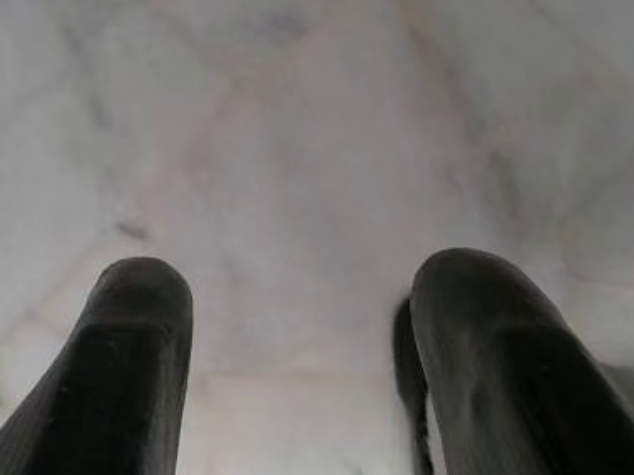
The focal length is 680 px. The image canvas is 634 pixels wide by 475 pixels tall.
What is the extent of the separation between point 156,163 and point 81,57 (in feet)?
0.447

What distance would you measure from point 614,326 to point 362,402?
0.793 feet

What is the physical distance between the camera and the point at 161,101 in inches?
26.84

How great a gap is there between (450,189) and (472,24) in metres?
0.158

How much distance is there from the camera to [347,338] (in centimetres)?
65.9

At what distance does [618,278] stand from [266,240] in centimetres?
32.7

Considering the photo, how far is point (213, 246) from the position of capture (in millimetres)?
671

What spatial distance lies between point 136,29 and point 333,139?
0.230 metres

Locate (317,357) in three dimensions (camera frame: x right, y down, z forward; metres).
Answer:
(-0.001, 0.115, 0.659)

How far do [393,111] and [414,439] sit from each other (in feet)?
1.019

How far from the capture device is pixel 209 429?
2.169 ft

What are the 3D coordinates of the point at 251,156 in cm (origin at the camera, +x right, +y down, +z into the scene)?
(-6.5, -7.9, 67.3)

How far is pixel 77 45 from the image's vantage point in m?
0.691

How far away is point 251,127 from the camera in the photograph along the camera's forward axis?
26.52 inches

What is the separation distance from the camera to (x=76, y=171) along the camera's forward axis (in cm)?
68.4

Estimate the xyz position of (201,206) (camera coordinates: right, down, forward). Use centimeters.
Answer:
(-11.5, -3.0, 67.3)

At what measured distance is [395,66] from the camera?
670 millimetres

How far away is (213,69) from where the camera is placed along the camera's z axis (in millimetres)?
680
